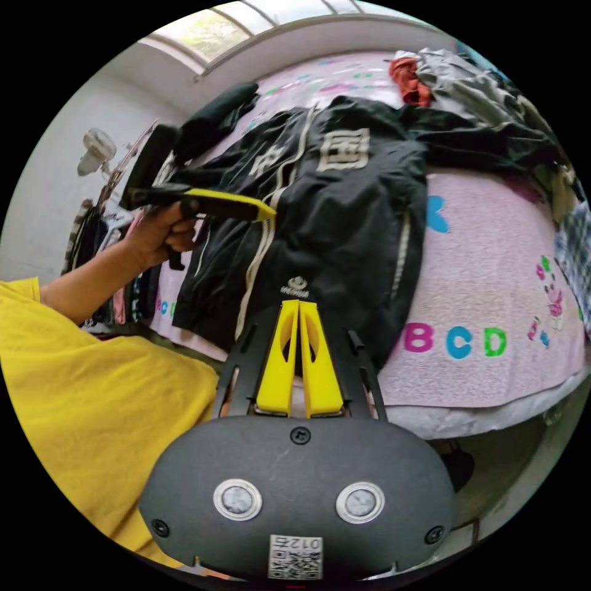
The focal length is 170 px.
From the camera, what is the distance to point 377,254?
7.36 inches

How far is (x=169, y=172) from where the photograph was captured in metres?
0.598

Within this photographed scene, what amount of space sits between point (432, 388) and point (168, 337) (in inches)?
23.23

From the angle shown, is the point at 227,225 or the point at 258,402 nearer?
the point at 258,402

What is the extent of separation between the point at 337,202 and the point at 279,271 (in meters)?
0.133

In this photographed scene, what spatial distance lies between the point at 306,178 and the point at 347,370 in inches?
12.29

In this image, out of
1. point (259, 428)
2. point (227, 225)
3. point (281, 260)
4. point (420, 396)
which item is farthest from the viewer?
point (227, 225)

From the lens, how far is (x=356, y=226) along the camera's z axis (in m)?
0.205

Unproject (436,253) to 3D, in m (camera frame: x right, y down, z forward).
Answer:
(0.188, -0.064, 0.182)

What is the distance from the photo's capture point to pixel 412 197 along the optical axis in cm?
17.3

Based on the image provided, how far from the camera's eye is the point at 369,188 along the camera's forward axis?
0.193 m

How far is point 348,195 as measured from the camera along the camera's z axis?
0.217 metres

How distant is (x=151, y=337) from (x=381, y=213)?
2.365 ft

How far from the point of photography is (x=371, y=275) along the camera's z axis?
0.187m

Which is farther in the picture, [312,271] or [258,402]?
[312,271]

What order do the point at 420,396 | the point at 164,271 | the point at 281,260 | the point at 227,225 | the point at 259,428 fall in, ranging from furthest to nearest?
the point at 164,271, the point at 227,225, the point at 281,260, the point at 420,396, the point at 259,428

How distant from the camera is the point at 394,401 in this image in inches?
6.98

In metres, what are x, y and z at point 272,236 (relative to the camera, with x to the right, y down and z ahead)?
(-0.038, -0.102, 0.261)

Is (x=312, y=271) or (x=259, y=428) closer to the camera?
(x=259, y=428)

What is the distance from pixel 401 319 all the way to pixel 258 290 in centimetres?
19.7

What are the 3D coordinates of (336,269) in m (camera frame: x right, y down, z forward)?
(0.051, -0.039, 0.215)

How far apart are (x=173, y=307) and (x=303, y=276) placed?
0.410 metres

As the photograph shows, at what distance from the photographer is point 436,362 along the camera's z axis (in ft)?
0.537
